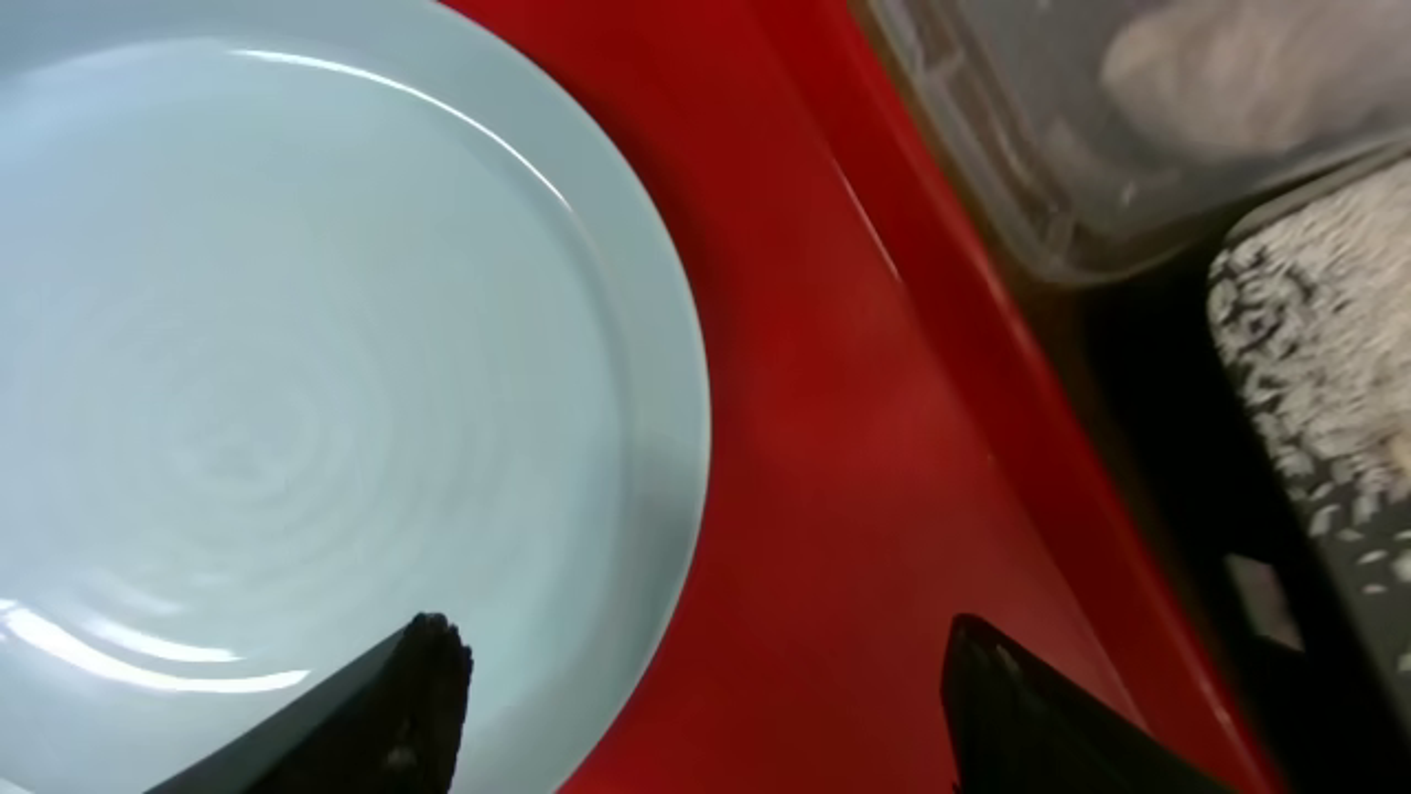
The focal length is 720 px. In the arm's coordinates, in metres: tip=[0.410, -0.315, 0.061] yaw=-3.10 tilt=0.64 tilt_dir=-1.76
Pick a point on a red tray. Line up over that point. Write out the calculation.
Red tray: pixel (913, 506)
Where the gripper would land: (658, 606)
Gap right in the image ≈ 0.062 m
Gap up in the image ≈ 0.021 m
Image right, in the arm's axes = (cos(yaw), sin(yaw)) = (cos(-3.10), sin(-3.10)) = (-0.999, -0.042)
Image up, in the arm's axes = (-sin(yaw), cos(yaw)) = (0.042, -0.999)
Move = gap right × image right + gap up × image up = 0.062 × (-0.999, -0.042) + 0.021 × (0.042, -0.999) = (-0.061, -0.024) m
Goal = tip + move = (0.410, -0.315) + (-0.061, -0.024) = (0.349, -0.339) m
Distance to move = √((-0.061)² + (-0.024)²) = 0.066 m
Lined up before the move (within 0.02 m)? 0.066 ≥ 0.02, so no
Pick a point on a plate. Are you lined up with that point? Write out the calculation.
Plate: pixel (356, 395)
Where the gripper would land: (658, 606)
Gap right in the image ≈ -0.064 m
Gap up in the image ≈ 0.043 m
Image right, in the arm's axes = (cos(yaw), sin(yaw)) = (cos(-3.10), sin(-3.10)) = (-0.999, -0.042)
Image up, in the arm's axes = (-sin(yaw), cos(yaw)) = (0.042, -0.999)
Move = gap right × image right + gap up × image up = -0.064 × (-0.999, -0.042) + 0.043 × (0.042, -0.999) = (0.066, -0.040) m
Goal = tip + move = (0.410, -0.315) + (0.066, -0.040) = (0.476, -0.355) m
Distance to move = √(0.066² + (-0.040)²) = 0.077 m
Lined up (within 0.02 m)? 0.077 ≥ 0.02, so no
